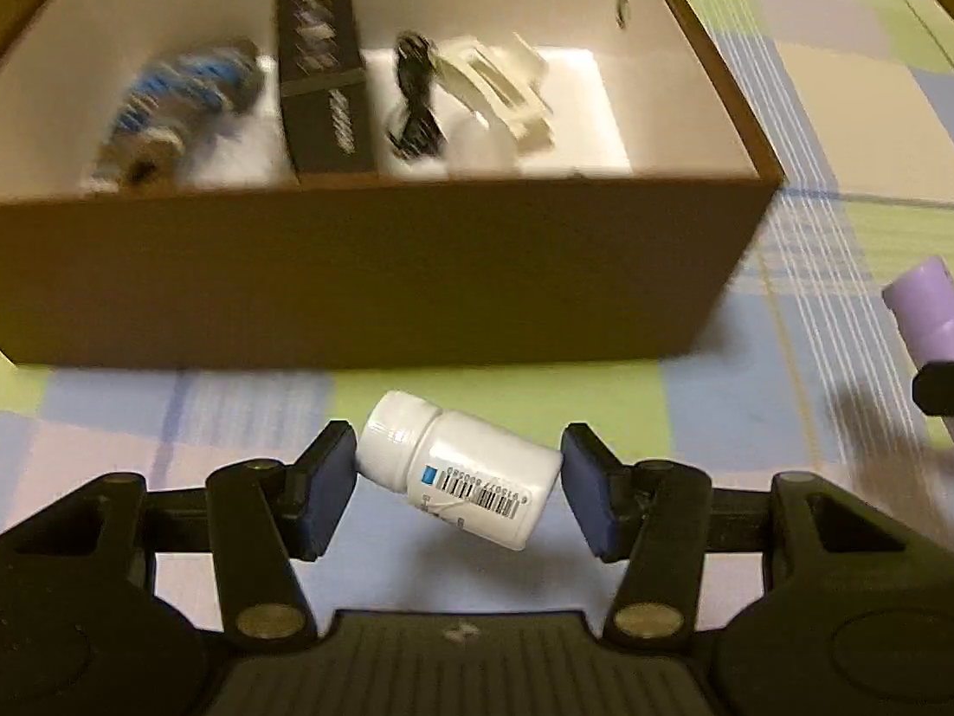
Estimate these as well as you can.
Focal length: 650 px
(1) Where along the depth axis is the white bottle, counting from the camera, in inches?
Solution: Approx. 5.5 inches.
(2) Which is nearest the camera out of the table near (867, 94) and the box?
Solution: The box.
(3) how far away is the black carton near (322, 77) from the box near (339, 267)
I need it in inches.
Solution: Approx. 4.4 inches.
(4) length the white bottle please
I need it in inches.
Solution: Approx. 1.8 inches.
